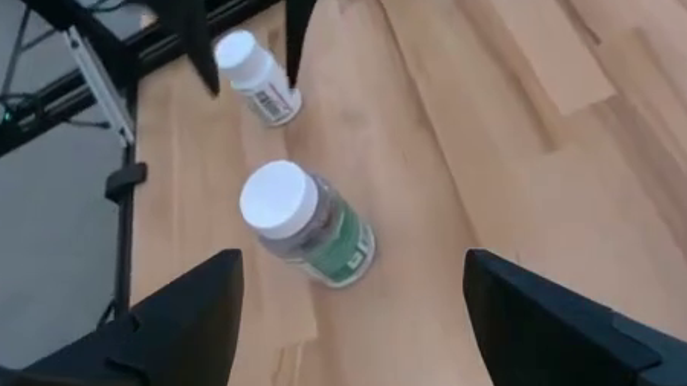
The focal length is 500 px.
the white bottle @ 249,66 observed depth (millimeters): 447
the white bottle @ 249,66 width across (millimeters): 44
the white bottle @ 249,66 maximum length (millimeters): 104
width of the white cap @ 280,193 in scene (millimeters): 49
